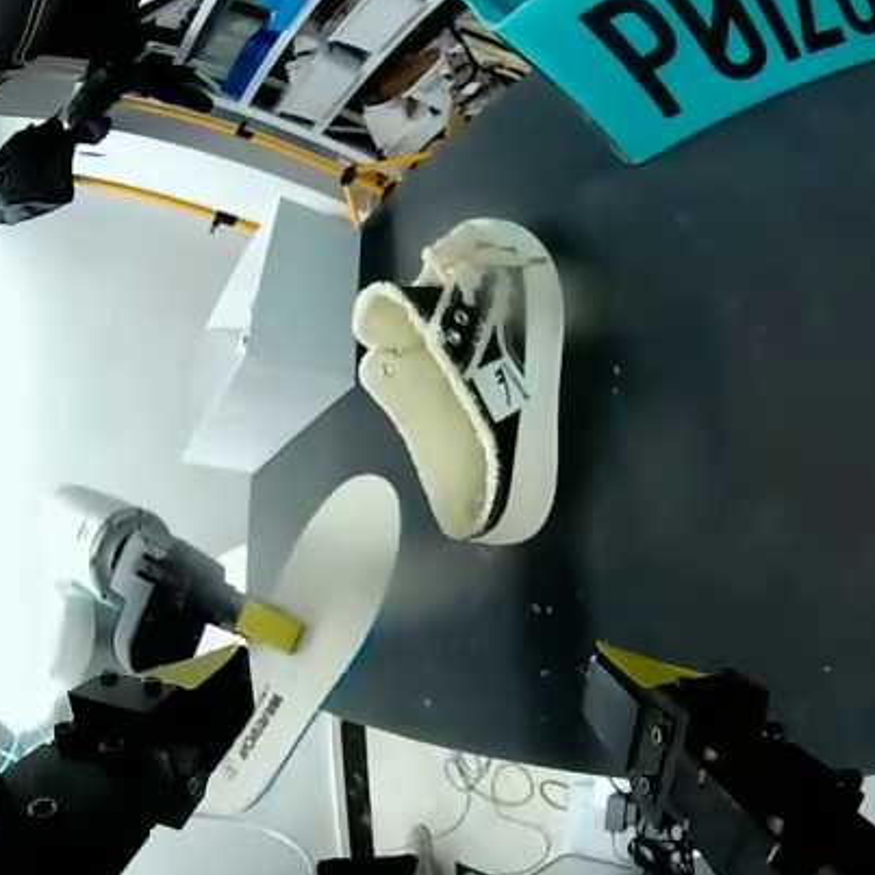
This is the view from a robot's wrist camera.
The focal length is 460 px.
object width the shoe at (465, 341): 133 mm
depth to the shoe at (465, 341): 263 mm
